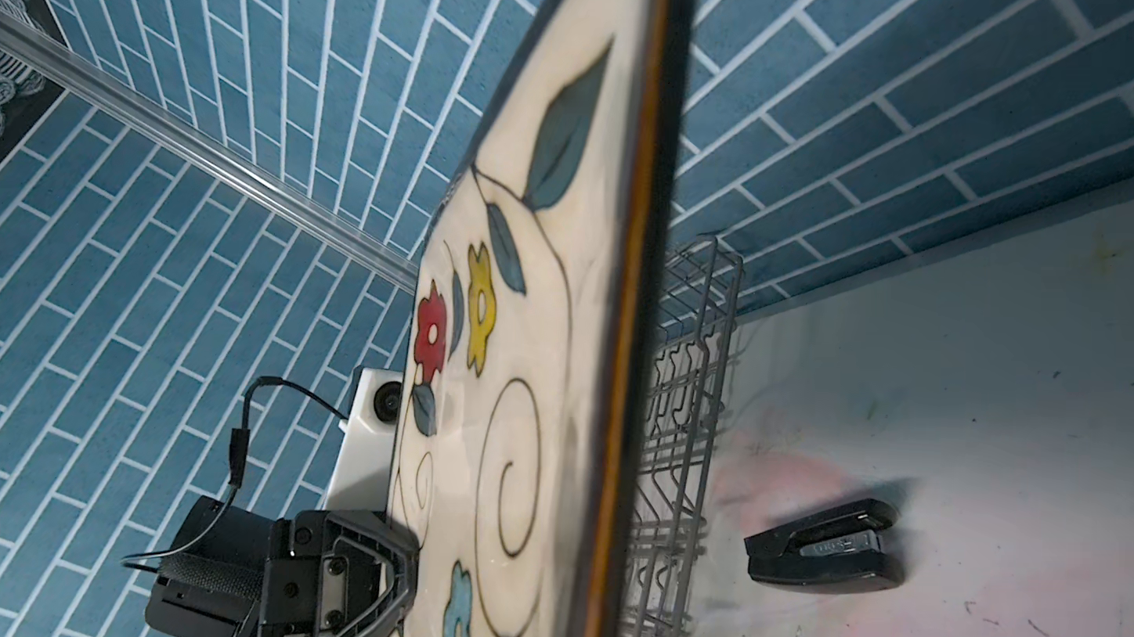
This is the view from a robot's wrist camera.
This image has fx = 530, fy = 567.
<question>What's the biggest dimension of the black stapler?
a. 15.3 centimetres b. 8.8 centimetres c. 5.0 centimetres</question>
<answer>b. 8.8 centimetres</answer>
